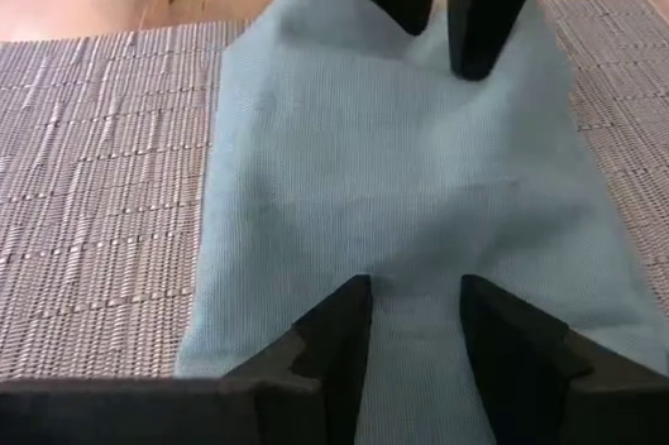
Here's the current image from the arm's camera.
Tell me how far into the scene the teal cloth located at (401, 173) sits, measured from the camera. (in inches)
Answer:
Roughly 4.8 in from the viewpoint.
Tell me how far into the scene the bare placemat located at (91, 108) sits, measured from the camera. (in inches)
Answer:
Roughly 6.2 in from the viewpoint.
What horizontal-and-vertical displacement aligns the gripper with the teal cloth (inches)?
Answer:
0.1 in to the left and 1.1 in up in the end effector's frame.
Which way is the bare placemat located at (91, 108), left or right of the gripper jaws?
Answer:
Easy: left.
